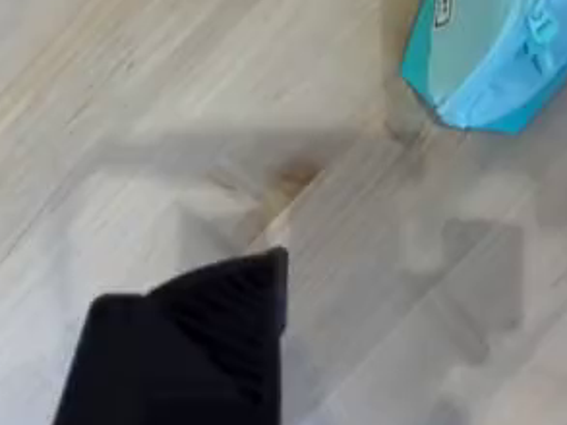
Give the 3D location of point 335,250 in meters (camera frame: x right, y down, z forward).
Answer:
(0.030, 0.021, 0.399)

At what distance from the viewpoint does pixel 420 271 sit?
40.0 cm

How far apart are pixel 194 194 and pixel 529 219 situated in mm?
191

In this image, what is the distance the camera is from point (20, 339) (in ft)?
1.293

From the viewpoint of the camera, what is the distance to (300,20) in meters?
0.399

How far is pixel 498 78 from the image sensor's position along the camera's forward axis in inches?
13.30

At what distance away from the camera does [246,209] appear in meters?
0.398

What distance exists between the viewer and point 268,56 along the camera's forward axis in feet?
1.307

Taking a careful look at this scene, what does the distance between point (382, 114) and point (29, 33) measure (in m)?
0.202

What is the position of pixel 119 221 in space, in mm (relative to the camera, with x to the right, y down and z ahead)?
(-92, 5, 396)

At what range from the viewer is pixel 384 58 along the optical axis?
1.312 ft

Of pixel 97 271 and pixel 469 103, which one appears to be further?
pixel 97 271

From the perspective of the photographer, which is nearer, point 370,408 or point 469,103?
point 469,103

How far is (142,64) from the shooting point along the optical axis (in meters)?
0.397

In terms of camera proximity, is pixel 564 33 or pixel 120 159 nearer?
pixel 564 33

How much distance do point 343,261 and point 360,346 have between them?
4.9 cm

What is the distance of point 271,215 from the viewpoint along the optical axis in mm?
398

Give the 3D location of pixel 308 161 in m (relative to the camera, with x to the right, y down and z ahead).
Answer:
(0.014, -0.029, 0.399)

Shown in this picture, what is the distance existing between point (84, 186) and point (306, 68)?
0.141 metres

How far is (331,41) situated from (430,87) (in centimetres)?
6.6

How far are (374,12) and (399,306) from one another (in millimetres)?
167
